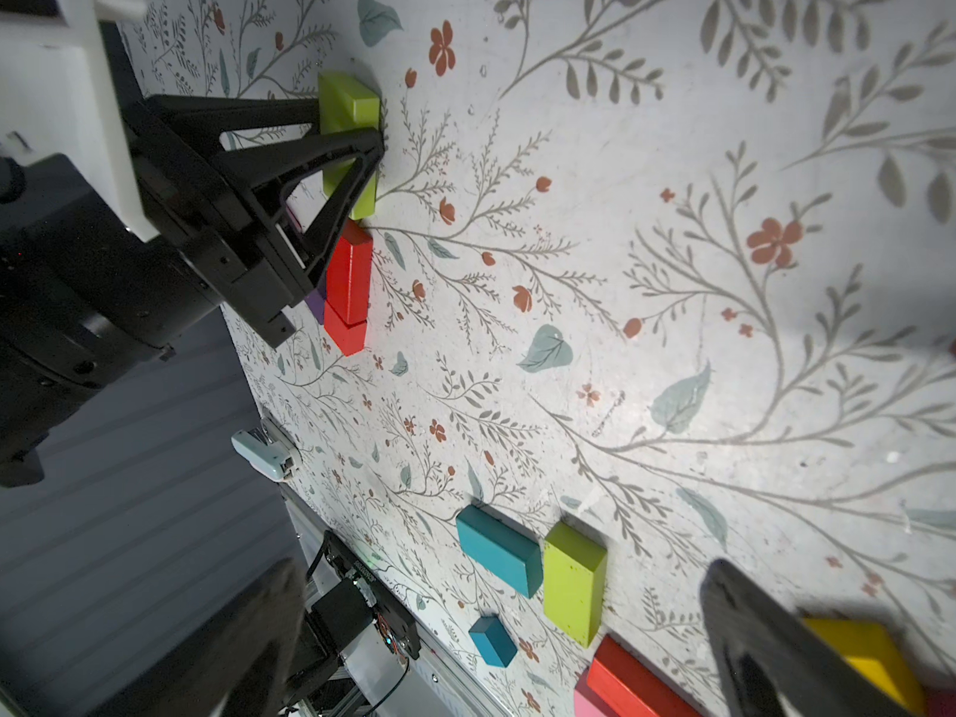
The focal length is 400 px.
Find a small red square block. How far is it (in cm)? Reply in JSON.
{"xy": [347, 334], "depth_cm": 28.2}
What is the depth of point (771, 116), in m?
0.105
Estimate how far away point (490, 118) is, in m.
0.162
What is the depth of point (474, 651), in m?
0.370
